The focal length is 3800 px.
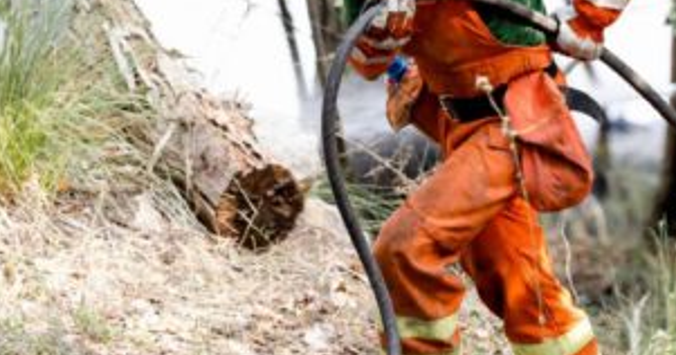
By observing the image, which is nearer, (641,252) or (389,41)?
(389,41)

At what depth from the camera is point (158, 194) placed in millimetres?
13701

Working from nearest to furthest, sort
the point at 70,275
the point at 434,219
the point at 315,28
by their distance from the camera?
the point at 434,219 → the point at 70,275 → the point at 315,28

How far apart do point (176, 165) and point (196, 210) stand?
0.66 ft

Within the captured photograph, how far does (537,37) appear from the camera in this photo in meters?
10.0

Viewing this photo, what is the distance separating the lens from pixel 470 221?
9755mm

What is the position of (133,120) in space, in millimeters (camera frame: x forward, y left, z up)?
(13827, 740, 208)

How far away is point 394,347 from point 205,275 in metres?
3.56

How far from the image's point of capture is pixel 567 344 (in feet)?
33.1

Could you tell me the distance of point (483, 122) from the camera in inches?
393

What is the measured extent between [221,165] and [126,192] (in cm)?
36

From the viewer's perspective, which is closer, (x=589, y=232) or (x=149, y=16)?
(x=149, y=16)

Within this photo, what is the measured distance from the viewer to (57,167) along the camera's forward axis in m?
13.3

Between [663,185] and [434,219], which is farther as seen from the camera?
[663,185]

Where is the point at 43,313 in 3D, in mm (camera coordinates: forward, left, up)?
(11770, 905, -418)

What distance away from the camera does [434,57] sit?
32.7ft

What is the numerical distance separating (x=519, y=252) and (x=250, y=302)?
297 cm

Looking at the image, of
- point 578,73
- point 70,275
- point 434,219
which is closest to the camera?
point 434,219

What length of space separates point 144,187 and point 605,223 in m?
7.58

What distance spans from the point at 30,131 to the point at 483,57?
11.9 feet

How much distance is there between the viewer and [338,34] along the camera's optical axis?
1528 centimetres

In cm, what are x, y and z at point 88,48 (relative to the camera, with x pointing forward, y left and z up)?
(1398, 91, 47)

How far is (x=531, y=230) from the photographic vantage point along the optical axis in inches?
396
